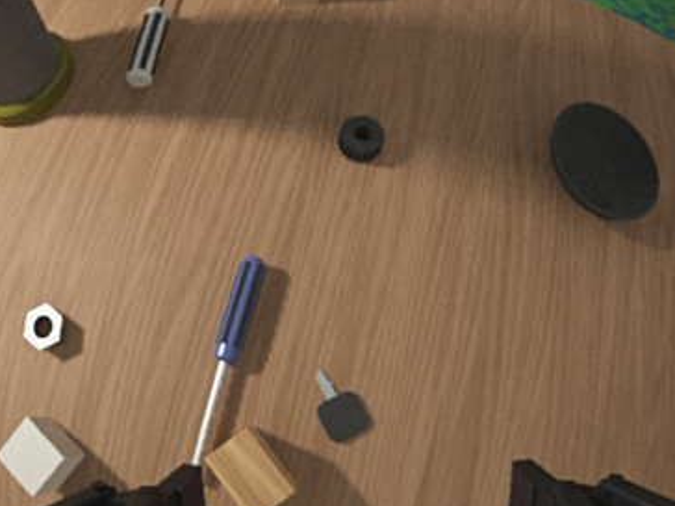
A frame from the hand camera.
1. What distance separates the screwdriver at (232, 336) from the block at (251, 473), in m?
It comes to 0.083 meters.
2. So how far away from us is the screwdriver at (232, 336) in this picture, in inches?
The camera is 11.4 inches from the screwdriver at (232, 336).
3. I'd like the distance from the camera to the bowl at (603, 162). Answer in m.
Somewhere near 0.378 meters.
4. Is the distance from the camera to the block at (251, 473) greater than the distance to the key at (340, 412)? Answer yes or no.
no
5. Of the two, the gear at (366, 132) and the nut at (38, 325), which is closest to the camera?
The nut is nearer the lens.
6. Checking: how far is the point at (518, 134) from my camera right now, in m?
It's 0.379 meters away.
